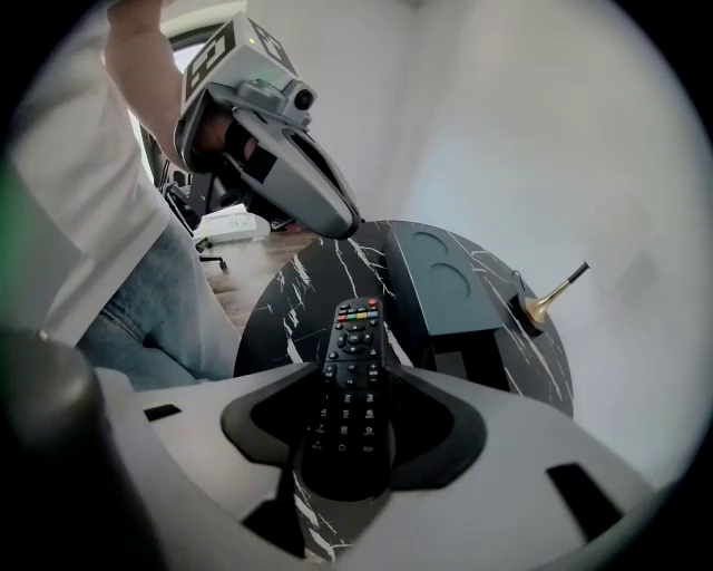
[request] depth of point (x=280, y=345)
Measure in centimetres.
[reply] 21.9 centimetres
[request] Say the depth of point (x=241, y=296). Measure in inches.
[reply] 37.9 inches
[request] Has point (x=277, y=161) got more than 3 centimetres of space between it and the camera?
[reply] yes
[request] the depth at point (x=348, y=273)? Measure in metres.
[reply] 0.323 metres
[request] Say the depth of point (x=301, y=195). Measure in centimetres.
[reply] 8.1 centimetres
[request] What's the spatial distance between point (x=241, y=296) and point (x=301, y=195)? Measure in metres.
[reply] 1.146 metres
